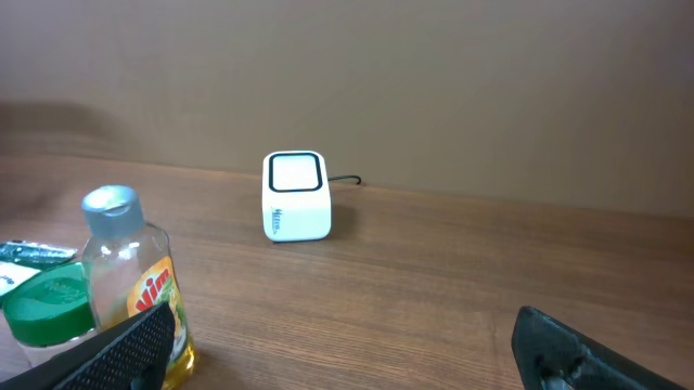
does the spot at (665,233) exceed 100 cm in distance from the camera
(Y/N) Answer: N
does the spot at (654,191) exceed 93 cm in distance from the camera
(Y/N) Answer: N
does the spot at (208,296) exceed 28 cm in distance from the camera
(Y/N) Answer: Y
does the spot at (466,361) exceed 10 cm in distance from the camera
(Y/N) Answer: Y
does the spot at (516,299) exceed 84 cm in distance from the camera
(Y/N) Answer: N
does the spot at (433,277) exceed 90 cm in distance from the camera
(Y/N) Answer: N
